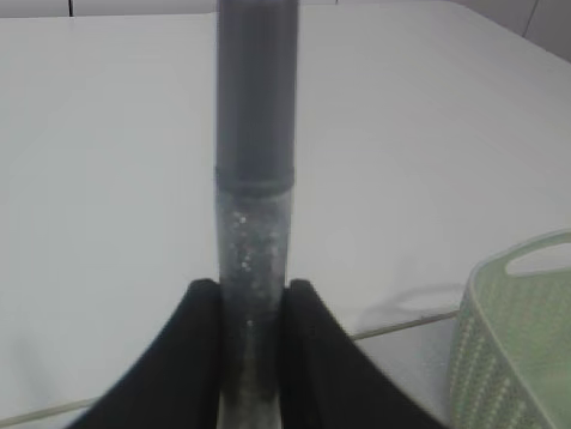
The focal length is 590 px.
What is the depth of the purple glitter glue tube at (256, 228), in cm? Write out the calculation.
True span ≈ 1.3 cm
Opposite edges: (217, 228), (289, 229)
Span in pixels = sqrt((289 - 217)^2 + (229 - 228)^2) = 72 px
Depth = focal length * true span / span in pixels = 590 * 1.3 / 72 = 10.7 cm
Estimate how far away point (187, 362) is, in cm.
8.6
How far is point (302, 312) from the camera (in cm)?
10.1
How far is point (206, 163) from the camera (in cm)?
51.4
